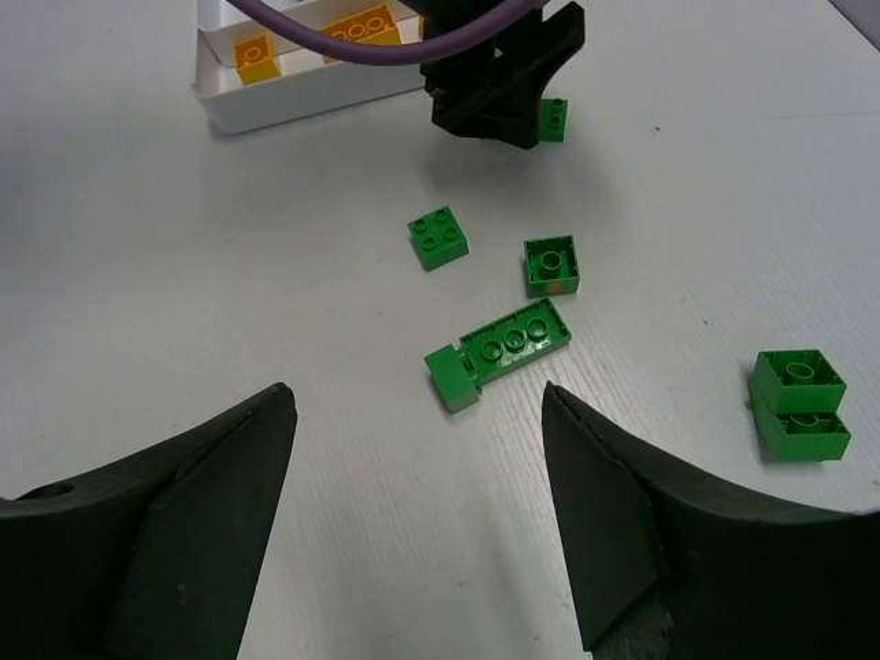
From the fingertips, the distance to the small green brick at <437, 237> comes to 23.2 centimetres.
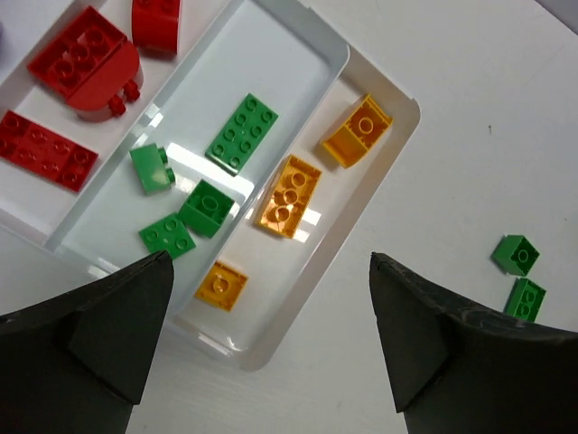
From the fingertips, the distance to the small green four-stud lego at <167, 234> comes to 14.3 centimetres.
